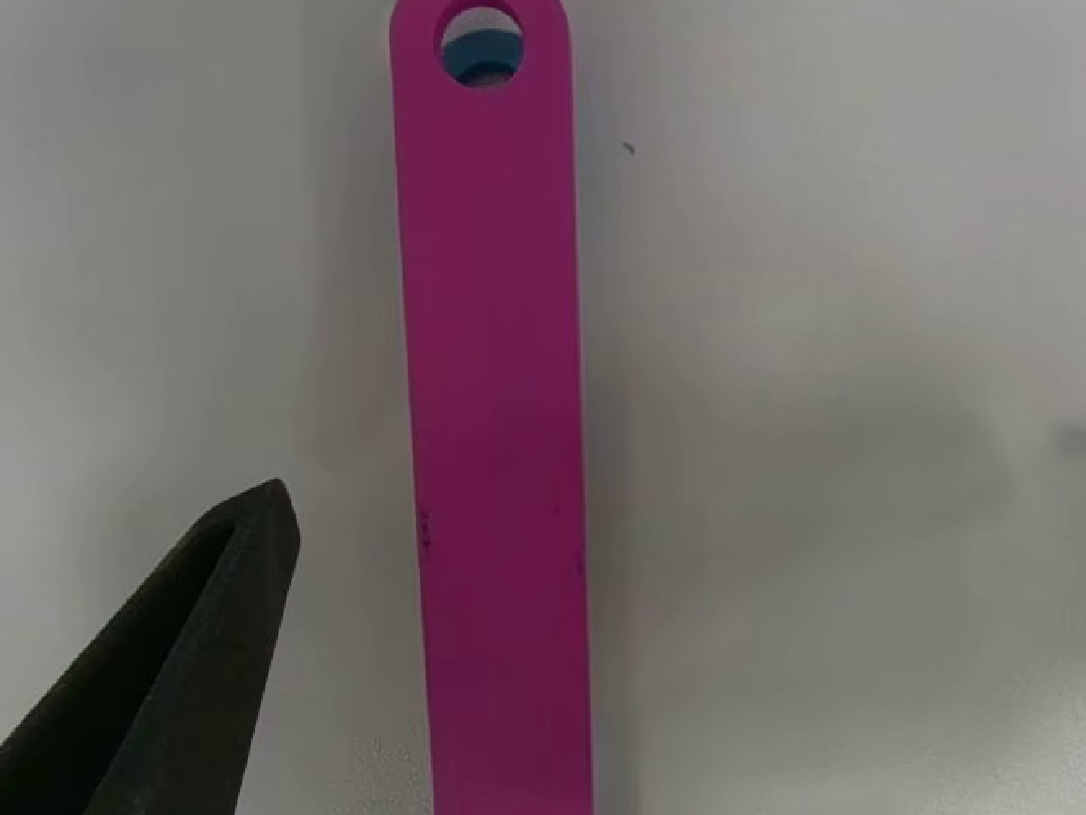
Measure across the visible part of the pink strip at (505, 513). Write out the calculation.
Real size: about 1.9 cm
Opposite edges: (416, 517), (584, 510)
Size in pixels = sqrt((584 - 416)^2 + (517 - 510)^2) = 168 px
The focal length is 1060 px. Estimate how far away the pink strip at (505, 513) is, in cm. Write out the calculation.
Depth = focal length * real size / size in pixels = 1060 * 1.9 / 168 = 12.0 cm
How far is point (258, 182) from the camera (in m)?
0.130
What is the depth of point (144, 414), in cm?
13.5
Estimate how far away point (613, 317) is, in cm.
13.3
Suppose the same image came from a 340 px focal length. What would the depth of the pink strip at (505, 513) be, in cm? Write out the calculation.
Depth = focal length * real size / size in pixels = 340 * 1.9 / 168 = 3.8 cm
